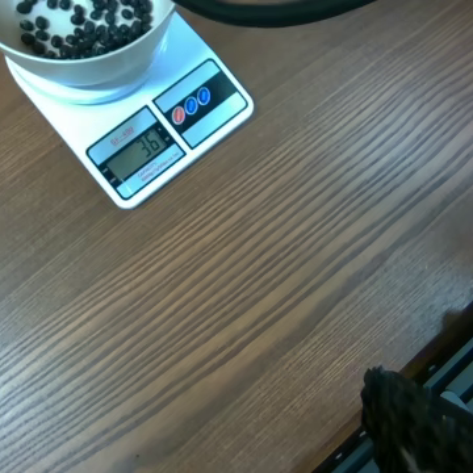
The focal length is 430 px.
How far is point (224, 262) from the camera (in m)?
0.368
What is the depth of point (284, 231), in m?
0.374
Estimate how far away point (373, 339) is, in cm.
36.1
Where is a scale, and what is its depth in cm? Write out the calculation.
Position in the image: (137, 137)
Endpoints: (65, 140), (196, 34)
Size in pixels = sqrt((196 - 65)**2 + (140 - 34)**2) = 169 px
Actual size ~ 15.0 cm
Distance from the camera = focal length * actual size / size in pixels = 430 * 15.0 / 169 = 38.2 cm
